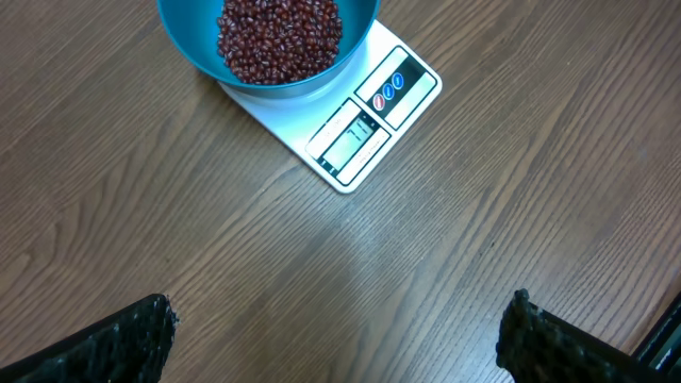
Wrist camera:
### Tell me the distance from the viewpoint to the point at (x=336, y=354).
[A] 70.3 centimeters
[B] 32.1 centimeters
B

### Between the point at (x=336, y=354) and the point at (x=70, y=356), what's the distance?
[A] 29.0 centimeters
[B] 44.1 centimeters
A

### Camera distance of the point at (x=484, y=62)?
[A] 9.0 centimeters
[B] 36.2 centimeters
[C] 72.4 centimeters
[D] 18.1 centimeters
B

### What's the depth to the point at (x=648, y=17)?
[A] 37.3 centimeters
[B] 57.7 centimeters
A

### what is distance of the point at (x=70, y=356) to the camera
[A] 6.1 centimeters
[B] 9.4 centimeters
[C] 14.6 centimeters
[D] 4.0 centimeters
A

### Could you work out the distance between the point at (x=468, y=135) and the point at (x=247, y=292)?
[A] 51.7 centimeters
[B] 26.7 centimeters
B

